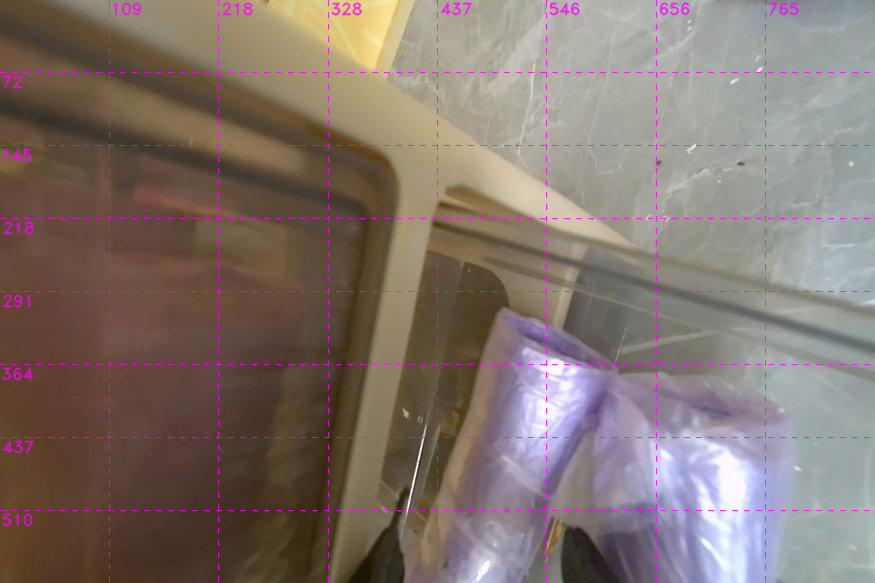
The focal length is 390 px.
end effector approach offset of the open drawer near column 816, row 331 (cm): 7.7
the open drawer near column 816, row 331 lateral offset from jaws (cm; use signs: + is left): -13.9
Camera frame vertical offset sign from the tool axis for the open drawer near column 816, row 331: up
